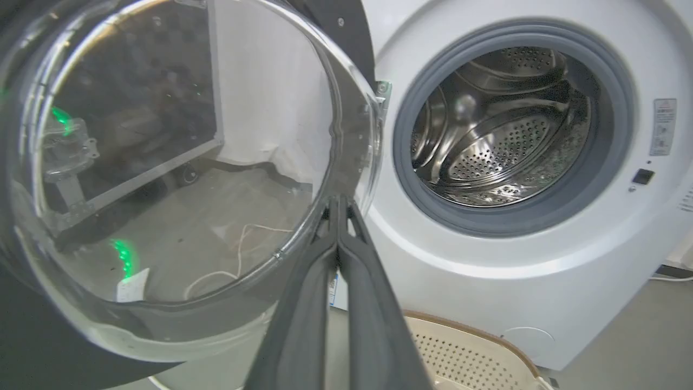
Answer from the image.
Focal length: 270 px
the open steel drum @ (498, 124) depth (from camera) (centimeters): 71.1
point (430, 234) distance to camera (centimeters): 50.4
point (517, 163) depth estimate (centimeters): 73.1
